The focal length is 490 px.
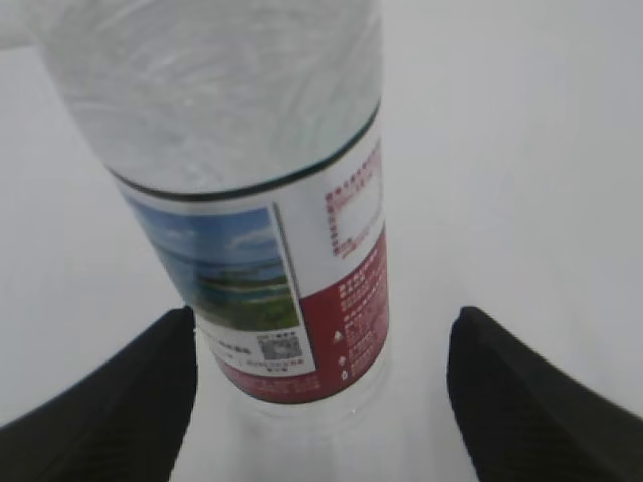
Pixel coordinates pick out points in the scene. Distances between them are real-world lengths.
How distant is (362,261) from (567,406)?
2.12 inches

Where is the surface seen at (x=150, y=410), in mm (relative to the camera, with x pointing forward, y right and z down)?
(89, -31, 34)

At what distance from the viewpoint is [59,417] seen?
0.242 feet

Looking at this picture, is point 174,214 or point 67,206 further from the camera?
point 67,206

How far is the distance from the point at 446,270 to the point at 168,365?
138 mm

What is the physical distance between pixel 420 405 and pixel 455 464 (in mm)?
21

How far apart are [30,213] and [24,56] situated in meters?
0.201

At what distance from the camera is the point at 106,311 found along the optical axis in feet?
0.697

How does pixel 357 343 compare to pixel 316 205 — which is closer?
pixel 316 205

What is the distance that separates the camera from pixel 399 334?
0.621ft

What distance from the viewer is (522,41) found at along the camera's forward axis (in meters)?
0.337

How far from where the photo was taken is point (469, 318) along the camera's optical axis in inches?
4.14

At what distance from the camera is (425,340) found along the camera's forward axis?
18.6cm

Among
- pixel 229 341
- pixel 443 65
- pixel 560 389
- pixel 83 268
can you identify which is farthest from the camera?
pixel 443 65

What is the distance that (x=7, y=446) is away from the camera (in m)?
0.067

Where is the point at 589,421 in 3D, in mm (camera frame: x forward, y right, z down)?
(72, 38, 29)

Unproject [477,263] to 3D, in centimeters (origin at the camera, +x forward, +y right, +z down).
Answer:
(21.0, 6.5, 1.7)

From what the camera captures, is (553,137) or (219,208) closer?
(219,208)

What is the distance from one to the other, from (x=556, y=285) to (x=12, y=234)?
257 millimetres

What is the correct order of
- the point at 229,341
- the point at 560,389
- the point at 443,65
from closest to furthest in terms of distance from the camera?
the point at 560,389, the point at 229,341, the point at 443,65

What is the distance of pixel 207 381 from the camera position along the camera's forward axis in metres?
0.185

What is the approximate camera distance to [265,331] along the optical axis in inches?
4.75

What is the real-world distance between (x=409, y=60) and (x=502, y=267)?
18.1 cm
